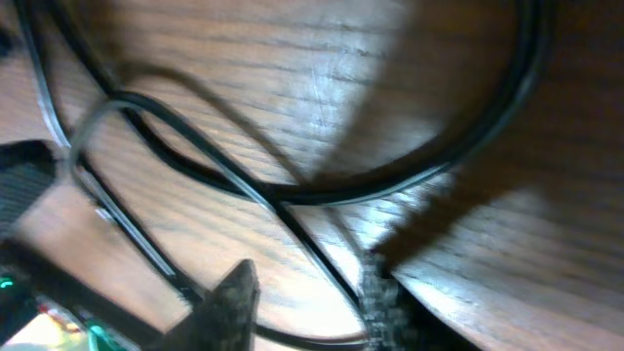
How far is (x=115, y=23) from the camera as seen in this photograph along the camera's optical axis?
81 millimetres

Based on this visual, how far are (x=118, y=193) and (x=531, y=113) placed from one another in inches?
6.17

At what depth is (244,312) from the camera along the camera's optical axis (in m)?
0.074

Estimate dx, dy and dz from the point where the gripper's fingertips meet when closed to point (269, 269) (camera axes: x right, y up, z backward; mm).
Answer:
(-15, -2, -25)

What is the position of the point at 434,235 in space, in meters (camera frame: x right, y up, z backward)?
(0.029, -0.014, -0.074)

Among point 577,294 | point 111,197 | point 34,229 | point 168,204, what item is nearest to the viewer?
point 577,294

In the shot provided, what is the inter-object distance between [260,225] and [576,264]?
81mm

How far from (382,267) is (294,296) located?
51 millimetres

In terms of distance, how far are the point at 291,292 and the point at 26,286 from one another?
425 mm

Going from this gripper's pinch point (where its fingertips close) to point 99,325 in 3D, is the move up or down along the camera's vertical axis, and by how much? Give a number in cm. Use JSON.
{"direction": "down", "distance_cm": 12.1}

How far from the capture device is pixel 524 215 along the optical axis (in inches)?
2.38

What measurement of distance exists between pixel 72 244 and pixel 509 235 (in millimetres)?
304

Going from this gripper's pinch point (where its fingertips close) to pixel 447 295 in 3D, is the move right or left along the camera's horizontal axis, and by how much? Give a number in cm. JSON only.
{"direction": "right", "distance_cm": 3.7}

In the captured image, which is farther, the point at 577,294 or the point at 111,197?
the point at 111,197

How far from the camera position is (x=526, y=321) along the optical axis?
0.250 feet

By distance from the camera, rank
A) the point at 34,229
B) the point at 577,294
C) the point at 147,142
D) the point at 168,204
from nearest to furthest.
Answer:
1. the point at 577,294
2. the point at 147,142
3. the point at 168,204
4. the point at 34,229

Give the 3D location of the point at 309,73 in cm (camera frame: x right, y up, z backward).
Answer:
(0.0, 2.0, -6.4)

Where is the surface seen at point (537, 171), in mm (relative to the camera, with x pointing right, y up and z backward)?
(40, 0, -54)

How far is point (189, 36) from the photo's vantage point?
0.236 ft

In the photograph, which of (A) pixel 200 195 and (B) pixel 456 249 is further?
(A) pixel 200 195

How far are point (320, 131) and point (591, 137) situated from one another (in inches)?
1.85

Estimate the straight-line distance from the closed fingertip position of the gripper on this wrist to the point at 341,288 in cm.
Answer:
1.3

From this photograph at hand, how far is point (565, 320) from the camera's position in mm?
71

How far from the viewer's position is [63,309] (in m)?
0.342

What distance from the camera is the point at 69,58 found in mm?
99

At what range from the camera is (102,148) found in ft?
0.411

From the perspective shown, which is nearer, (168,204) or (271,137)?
(271,137)
